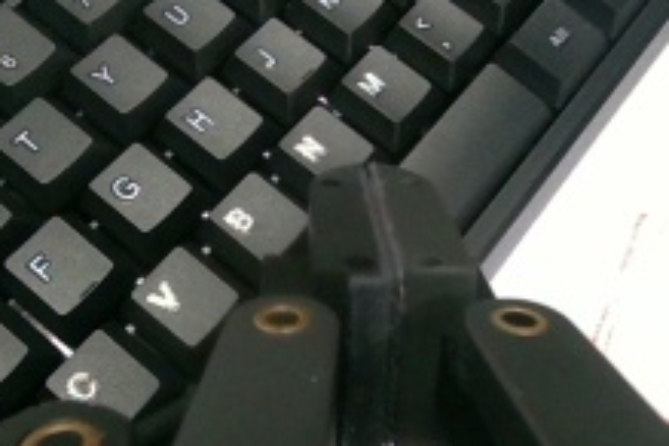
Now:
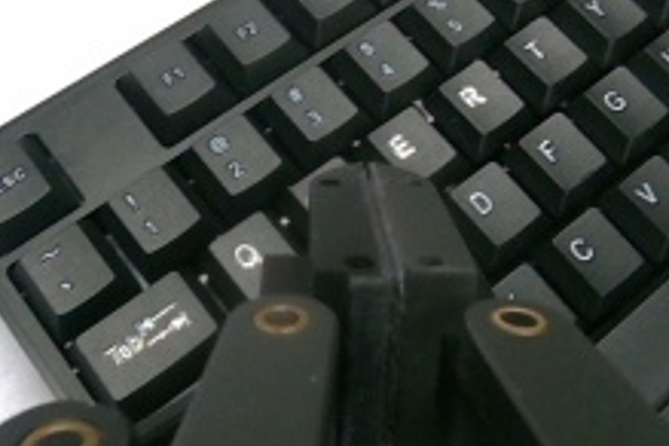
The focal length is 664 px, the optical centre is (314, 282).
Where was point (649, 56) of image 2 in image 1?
[168, 126]
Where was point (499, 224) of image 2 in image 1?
out of view
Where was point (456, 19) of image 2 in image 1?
out of view
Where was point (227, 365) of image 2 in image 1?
on the gripper
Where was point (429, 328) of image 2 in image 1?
on the gripper
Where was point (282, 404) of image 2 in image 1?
on the gripper
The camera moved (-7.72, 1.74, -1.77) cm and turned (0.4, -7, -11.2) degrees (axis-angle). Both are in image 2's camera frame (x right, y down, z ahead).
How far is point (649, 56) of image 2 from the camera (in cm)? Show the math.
Match in image 1: (168, 126)
Lens distortion: small
With the camera's turn undone = (168, 126) rotated by (-0.4, 7, 11.2) degrees = (283, 116)
Shift in x = 283 - 649 = -366 px
Pixels from centre = 283 - 314 = -31 px
Depth = (focal length · move right - pixels from centre · move ahead) / shift = (664 · (-7.72) - (-31) · (-1.77)) / (-366) = (-5126.08 - 54.87) / (-366) = -5180.95 / (-366) = 14.2 cm
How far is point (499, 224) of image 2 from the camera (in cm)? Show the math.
Match in image 1: out of view, so can't triangulate
Estimated depth ≈ 12.5 cm
